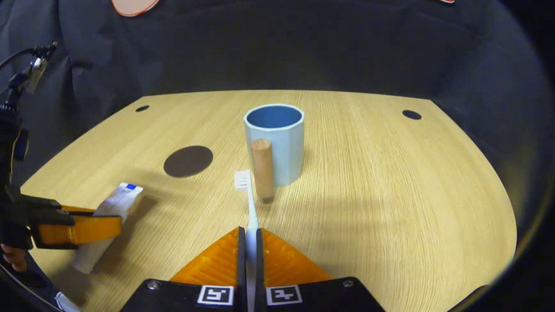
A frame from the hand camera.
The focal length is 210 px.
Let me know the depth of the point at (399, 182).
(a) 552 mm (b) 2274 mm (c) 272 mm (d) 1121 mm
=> (c) 272 mm
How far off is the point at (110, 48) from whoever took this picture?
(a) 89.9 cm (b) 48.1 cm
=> (b) 48.1 cm
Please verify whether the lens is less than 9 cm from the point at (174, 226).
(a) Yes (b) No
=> (b) No
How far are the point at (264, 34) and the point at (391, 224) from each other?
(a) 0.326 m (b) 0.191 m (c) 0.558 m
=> (c) 0.558 m
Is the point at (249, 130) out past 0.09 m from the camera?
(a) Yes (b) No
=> (a) Yes
